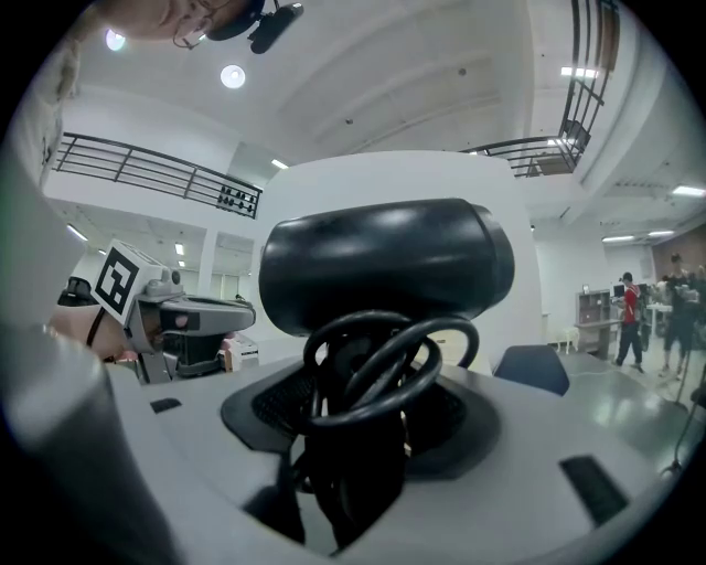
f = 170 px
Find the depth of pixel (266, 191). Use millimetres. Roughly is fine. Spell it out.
Three thousand twenty-five millimetres.

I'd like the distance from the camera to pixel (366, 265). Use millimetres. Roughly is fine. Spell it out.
Eighty-seven millimetres.

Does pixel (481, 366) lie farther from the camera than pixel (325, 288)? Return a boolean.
True

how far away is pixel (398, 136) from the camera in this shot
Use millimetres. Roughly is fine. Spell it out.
Three thousand four hundred seventy-eight millimetres.

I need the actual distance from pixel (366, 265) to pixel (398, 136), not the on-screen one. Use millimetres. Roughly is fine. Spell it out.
Five thousand one hundred thirty-six millimetres.

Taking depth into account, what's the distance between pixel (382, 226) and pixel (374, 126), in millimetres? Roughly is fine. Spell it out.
Five thousand eighteen millimetres.

